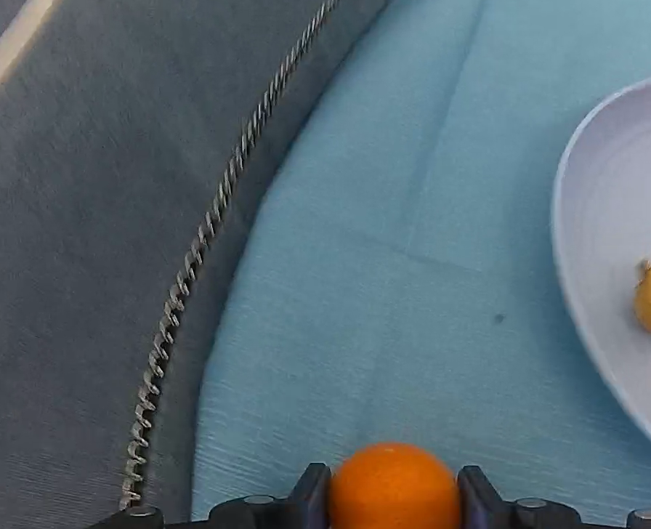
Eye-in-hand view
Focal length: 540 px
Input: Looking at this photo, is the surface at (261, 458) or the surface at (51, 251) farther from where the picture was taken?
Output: the surface at (261, 458)
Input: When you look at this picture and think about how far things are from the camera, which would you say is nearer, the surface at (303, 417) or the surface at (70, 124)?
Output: the surface at (70, 124)
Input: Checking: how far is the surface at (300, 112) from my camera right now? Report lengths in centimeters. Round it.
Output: approx. 23 cm
